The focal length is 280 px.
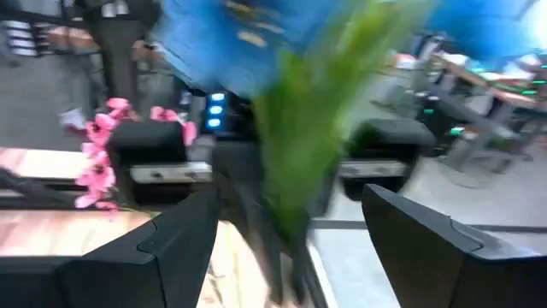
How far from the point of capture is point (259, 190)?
0.147 meters

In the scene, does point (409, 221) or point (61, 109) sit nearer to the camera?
point (409, 221)

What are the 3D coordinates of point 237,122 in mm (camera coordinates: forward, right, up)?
(163, -20, 17)

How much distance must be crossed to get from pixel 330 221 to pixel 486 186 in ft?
6.019

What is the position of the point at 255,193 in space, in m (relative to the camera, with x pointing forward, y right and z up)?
(0.147, -0.009, -0.022)

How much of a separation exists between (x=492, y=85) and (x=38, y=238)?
319.2 centimetres

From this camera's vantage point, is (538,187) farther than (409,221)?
Yes

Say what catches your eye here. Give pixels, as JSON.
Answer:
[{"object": "blurred stems", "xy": [294, 146]}]

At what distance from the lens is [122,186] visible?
0.164 metres

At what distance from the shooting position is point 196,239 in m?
0.080

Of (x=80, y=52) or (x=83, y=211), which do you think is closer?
(x=83, y=211)

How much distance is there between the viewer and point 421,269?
7.3 centimetres

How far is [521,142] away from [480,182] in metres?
0.603

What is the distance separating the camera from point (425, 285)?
0.234 ft

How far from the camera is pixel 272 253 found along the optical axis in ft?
0.442

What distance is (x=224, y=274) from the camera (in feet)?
1.708

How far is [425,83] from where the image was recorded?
324.3 cm

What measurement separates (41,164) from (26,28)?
1.110m
